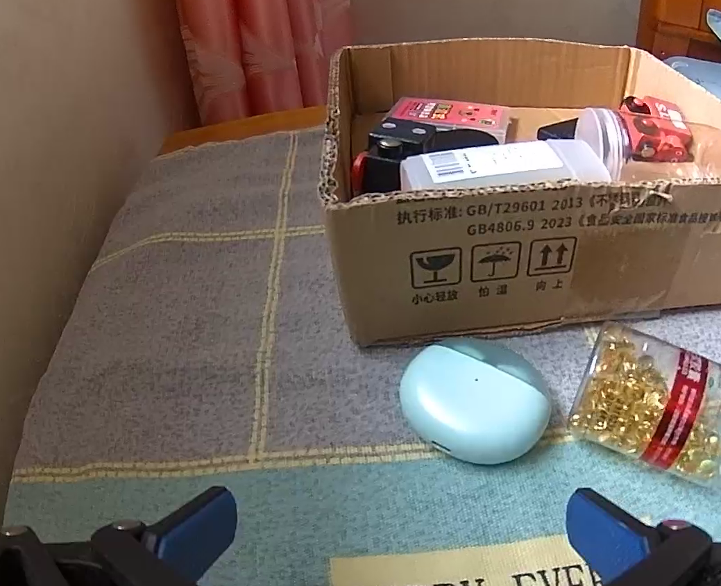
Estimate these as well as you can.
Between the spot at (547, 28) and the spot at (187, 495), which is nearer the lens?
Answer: the spot at (187, 495)
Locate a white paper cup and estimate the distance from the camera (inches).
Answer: not visible
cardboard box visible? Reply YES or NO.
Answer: YES
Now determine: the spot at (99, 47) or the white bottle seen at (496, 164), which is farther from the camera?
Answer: the spot at (99, 47)
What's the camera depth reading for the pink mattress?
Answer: not in this picture
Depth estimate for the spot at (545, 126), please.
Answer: roughly 14.6in
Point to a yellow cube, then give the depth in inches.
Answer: not in view
